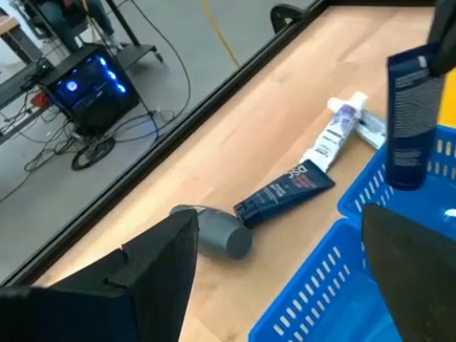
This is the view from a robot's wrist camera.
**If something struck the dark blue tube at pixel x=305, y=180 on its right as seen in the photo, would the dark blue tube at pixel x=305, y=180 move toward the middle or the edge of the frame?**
The middle.

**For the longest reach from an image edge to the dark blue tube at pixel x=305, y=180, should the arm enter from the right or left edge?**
Left.

